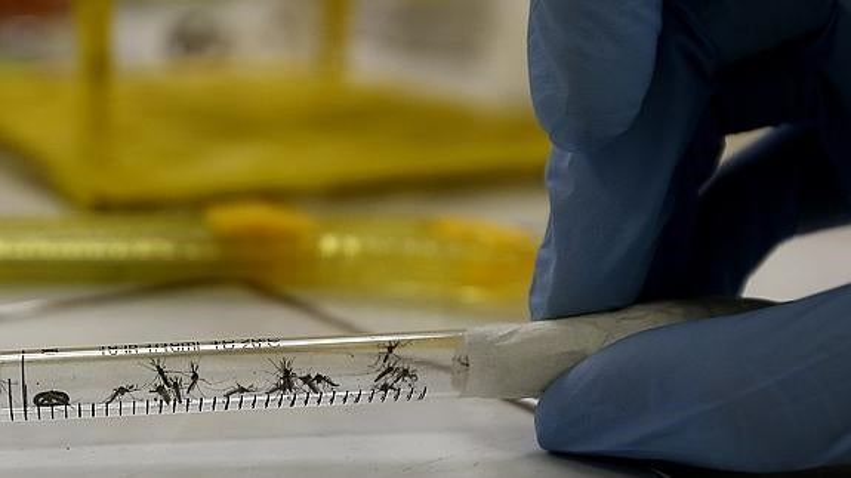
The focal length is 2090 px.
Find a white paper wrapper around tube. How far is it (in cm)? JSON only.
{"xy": [563, 344], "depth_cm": 29.2}
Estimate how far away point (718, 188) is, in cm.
32.8
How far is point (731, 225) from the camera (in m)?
0.328
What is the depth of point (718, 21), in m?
0.293
